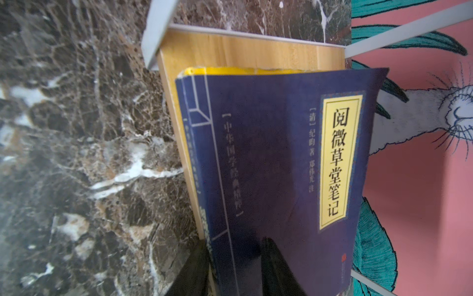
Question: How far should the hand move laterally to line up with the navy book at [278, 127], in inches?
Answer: 1.0in to the right

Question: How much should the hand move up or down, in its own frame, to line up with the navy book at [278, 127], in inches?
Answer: 2.3in up

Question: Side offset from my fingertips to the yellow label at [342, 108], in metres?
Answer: 0.075m to the right

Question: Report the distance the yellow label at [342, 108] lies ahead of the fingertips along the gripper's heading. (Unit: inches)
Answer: 2.0in

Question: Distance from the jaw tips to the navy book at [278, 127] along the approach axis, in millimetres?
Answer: 28mm

